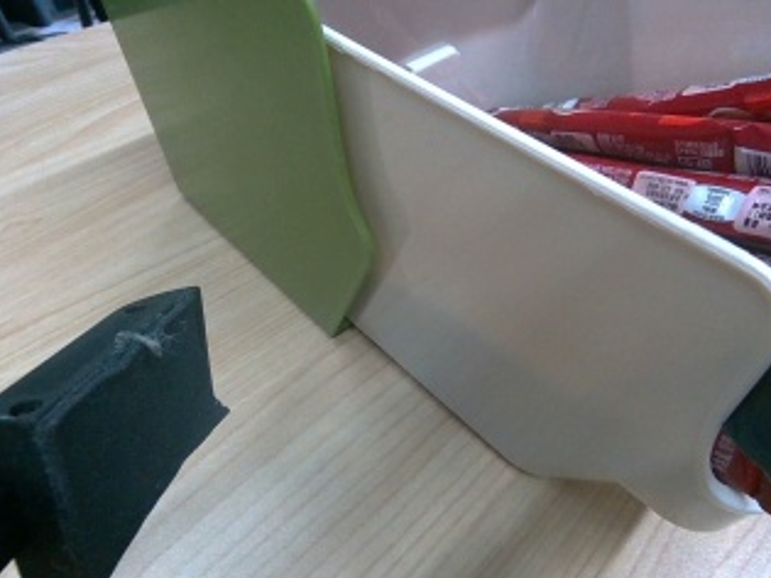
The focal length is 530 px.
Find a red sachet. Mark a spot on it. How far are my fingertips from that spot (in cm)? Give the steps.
Where the fingertips would meet: at (459, 329), depth ≈ 11.4 cm
Red sachet: at (742, 148), depth ≈ 15.0 cm
Ahead = object depth − fingertip depth = 15.0 − 11.4 = 3.6 cm
Right of the fingertips ≈ 8.4 cm
Down from the fingertips ≈ -4.9 cm
Total distance = √(ahead² + right² + down²) = √(3.6² + 8.4² + (-4.9)²) = 10.4 cm
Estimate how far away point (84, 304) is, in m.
0.213
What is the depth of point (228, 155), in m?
0.176
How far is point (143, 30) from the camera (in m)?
0.175
